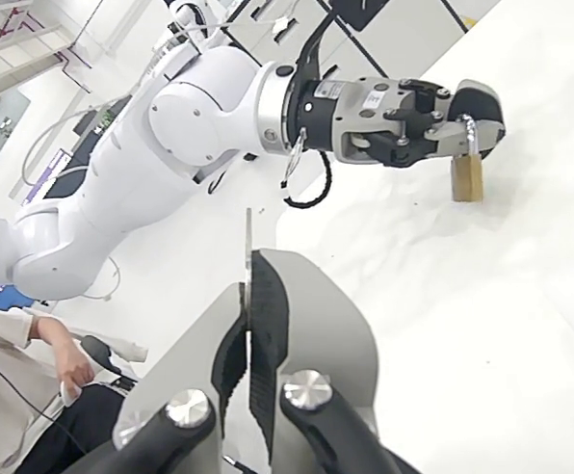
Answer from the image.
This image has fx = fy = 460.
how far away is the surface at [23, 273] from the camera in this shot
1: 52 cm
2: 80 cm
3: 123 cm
1
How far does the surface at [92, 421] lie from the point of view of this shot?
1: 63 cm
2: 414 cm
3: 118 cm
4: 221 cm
3
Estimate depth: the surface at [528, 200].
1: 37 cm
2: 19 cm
1
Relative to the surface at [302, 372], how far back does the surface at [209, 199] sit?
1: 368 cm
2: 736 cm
1
